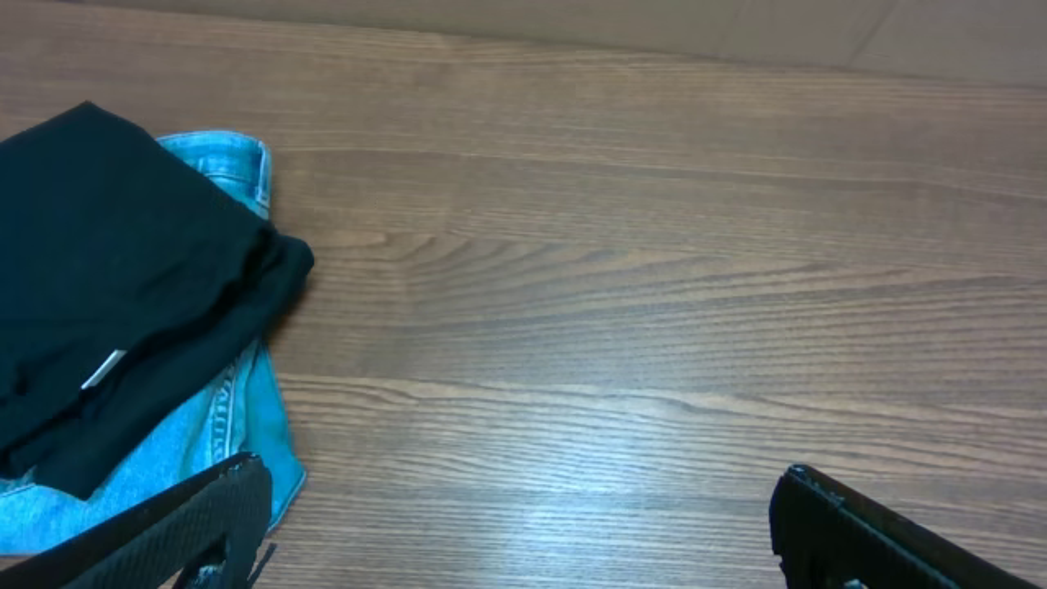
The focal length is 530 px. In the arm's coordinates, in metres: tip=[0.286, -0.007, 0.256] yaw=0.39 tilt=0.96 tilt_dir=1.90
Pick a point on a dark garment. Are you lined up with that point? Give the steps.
Dark garment: at (151, 272)
Going straight down, the gripper lands at: (483, 556)
Offset right in the image ≈ -0.211 m
Offset up in the image ≈ 0.149 m
Image right, in the arm's axes = (cos(yaw), sin(yaw)) = (cos(0.39), sin(0.39)) = (0.925, 0.380)
Image up, in the arm's axes = (-sin(yaw), cos(yaw)) = (-0.380, 0.925)
Move = offset right × image right + offset up × image up = -0.211 × (0.925, 0.380) + 0.149 × (-0.380, 0.925) = (-0.252, 0.058) m
Target = tip + move = (0.286, -0.007) + (-0.252, 0.058) = (0.034, 0.051) m
Length of the move = √((-0.252)² + 0.058²) = 0.259 m
Lined up (within 0.02 m)? 0.259 ≥ 0.02, so no
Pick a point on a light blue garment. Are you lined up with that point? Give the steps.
Light blue garment: at (231, 419)
Going straight down, the gripper lands at: (483, 556)
Offset right in the image ≈ -0.158 m
Offset up in the image ≈ 0.071 m
Image right, in the arm's axes = (cos(yaw), sin(yaw)) = (cos(0.39), sin(0.39)) = (0.925, 0.380)
Image up, in the arm's axes = (-sin(yaw), cos(yaw)) = (-0.380, 0.925)
Move = offset right × image right + offset up × image up = -0.158 × (0.925, 0.380) + 0.071 × (-0.380, 0.925) = (-0.173, 0.006) m
Target = tip + move = (0.286, -0.007) + (-0.173, 0.006) = (0.113, -0.001) m
Length of the move = √((-0.173)² + 0.006²) = 0.173 m
Lined up (within 0.02 m)? 0.173 ≥ 0.02, so no
